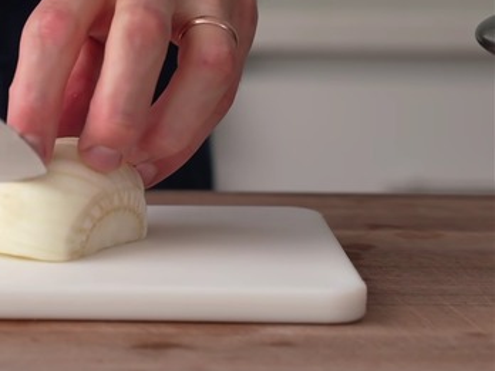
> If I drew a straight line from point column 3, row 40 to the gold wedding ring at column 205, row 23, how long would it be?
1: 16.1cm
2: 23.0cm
2
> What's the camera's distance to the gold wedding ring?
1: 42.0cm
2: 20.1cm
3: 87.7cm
3
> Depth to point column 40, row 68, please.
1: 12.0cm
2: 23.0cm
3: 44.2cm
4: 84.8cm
4
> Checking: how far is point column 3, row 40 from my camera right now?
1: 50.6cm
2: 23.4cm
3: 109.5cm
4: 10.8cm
3
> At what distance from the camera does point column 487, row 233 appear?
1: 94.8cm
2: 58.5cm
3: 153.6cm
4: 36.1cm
1
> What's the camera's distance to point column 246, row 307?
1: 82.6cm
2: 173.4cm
1
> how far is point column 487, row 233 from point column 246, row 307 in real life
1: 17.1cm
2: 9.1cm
1
